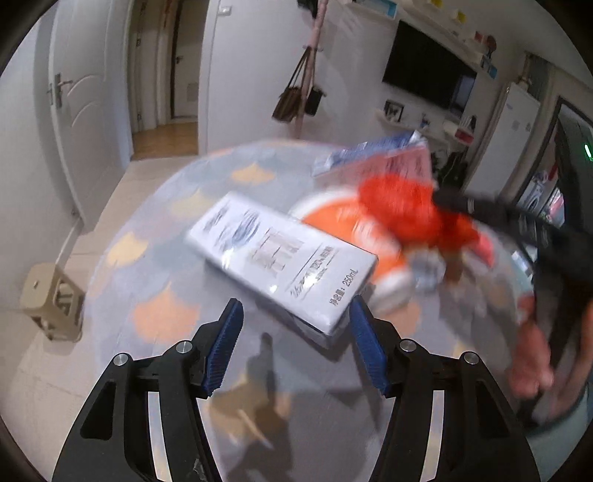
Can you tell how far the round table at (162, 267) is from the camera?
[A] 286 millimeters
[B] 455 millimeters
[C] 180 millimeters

C

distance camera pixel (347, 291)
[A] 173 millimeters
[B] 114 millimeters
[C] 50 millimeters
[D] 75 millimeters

B

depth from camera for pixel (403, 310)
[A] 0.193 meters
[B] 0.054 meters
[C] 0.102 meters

A

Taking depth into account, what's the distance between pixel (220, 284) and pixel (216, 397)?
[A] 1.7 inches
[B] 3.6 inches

B

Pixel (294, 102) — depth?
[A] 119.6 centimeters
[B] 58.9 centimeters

A

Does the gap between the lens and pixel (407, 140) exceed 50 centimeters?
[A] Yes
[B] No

B

